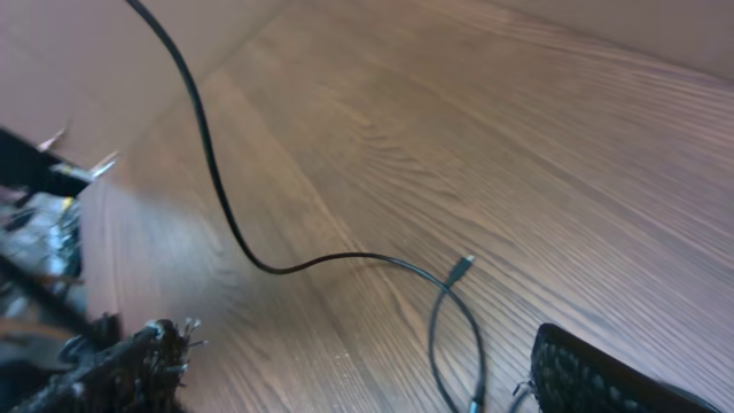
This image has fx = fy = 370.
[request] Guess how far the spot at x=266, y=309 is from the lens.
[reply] about 460 mm
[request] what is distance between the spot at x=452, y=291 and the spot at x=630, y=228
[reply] about 169 mm
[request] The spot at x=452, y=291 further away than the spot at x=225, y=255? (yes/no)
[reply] no
